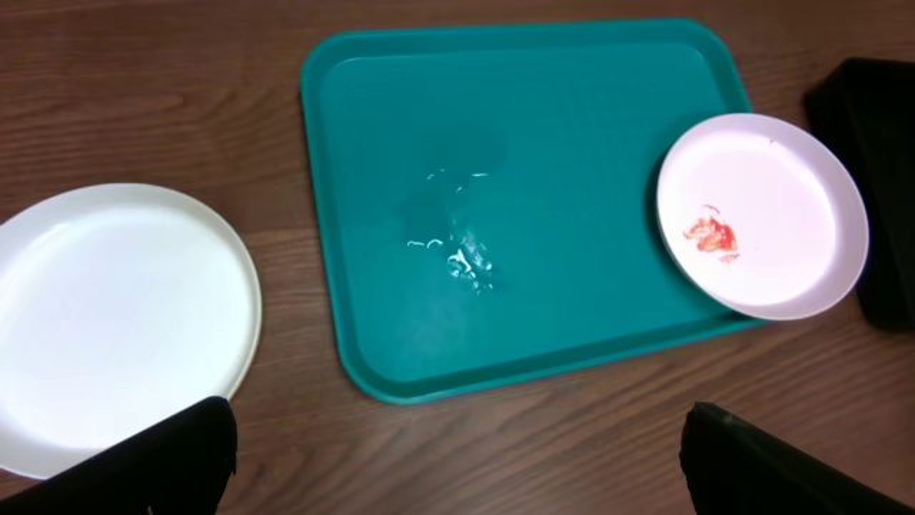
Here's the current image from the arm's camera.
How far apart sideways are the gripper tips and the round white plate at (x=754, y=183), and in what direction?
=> Right: 0.271 m
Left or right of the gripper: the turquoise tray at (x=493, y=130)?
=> Right
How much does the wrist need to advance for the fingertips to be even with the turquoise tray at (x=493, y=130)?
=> 0.339 m
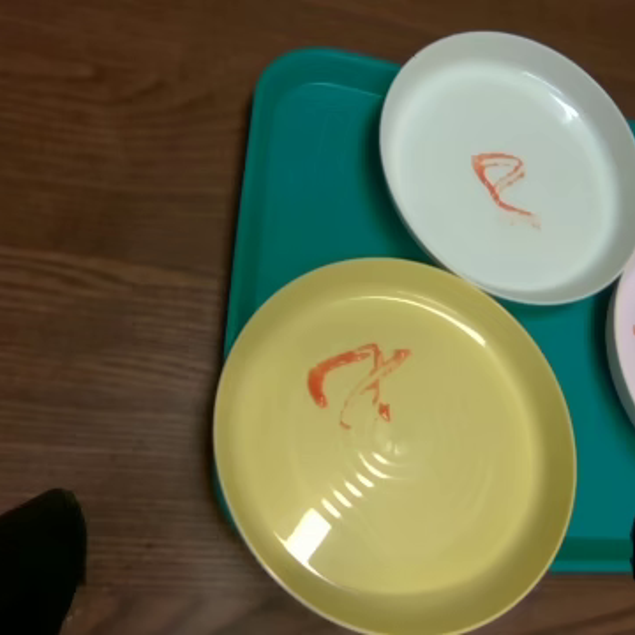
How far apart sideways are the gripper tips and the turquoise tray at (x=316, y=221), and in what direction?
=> Left: 0.025 m
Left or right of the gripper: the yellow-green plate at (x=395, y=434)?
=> Right
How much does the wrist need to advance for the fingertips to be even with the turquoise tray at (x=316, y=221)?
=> 0.255 m
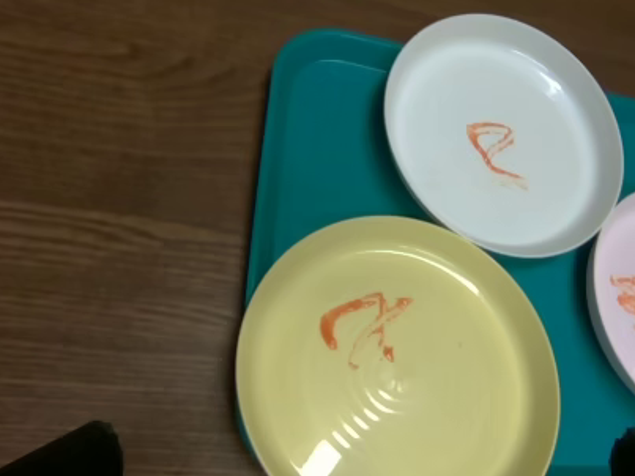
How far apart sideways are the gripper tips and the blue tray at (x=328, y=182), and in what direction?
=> Left: 0.025 m
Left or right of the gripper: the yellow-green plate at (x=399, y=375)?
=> Right
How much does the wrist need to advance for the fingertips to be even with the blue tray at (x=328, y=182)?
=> 0.256 m
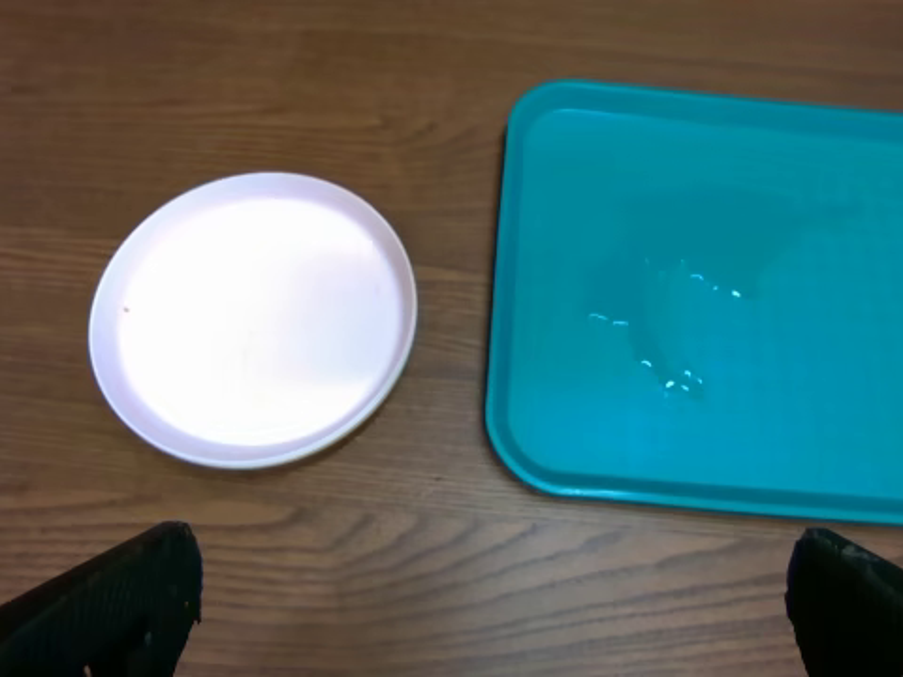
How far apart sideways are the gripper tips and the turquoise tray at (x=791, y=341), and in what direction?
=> Right: 0.192 m
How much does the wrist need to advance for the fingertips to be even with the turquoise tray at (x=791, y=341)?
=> 0.284 m
